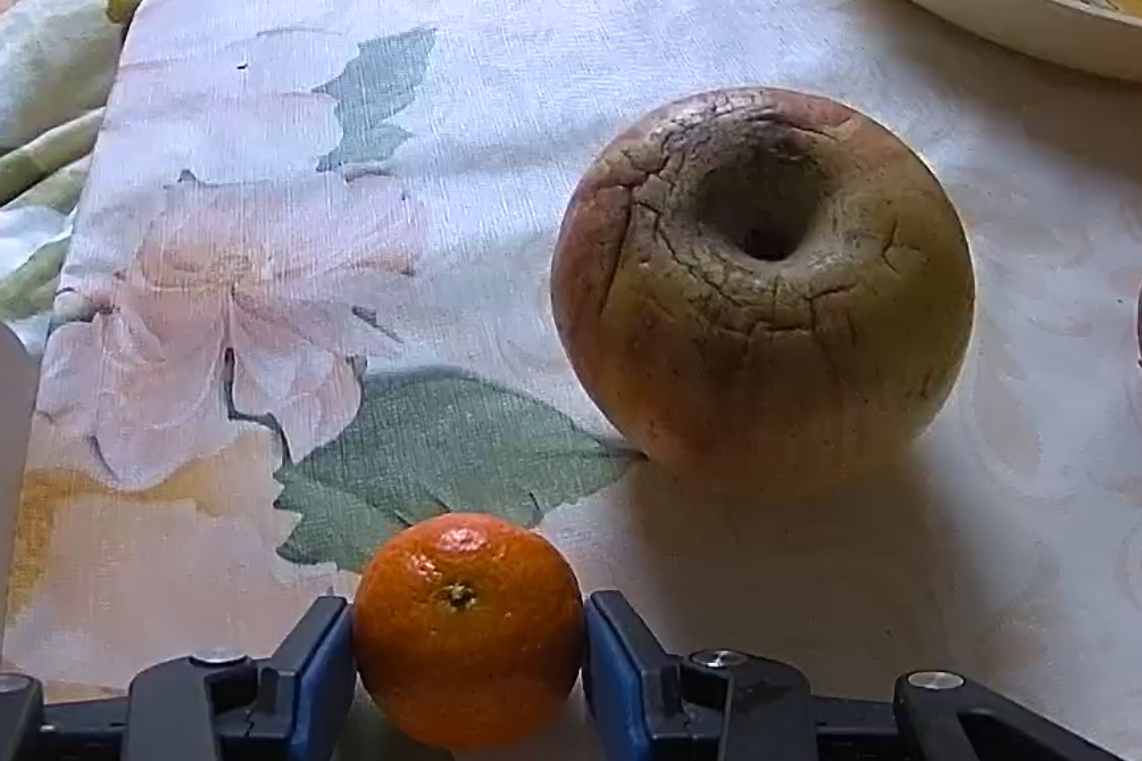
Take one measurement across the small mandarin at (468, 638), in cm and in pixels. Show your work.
Physical size ≈ 3.5 cm
Endpoints: (468, 513), (468, 752)
Size in pixels = 752 - 513 = 239 px
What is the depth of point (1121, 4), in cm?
25.7
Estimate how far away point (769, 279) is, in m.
0.14
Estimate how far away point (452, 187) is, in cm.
23.6
